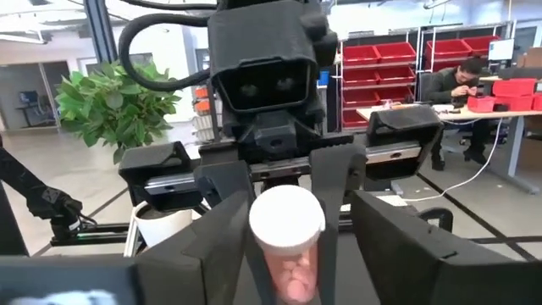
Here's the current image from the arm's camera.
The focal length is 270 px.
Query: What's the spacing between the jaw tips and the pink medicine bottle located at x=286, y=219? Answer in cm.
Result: Roughly 1.3 cm.
